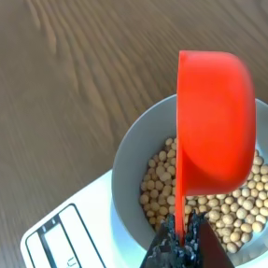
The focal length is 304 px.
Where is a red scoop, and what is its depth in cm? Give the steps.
Location: (213, 119)
Edges: (177, 144), (254, 145)
Size in pixels = √((254 - 177)² + (145 - 144)²) = 77 px
Actual size ≈ 2.6 cm
Depth = focal length × actual size / size in pixels = 304 × 2.6 / 77 = 10.3 cm
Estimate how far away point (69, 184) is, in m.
0.296
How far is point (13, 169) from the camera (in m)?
0.317
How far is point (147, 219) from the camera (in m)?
0.211
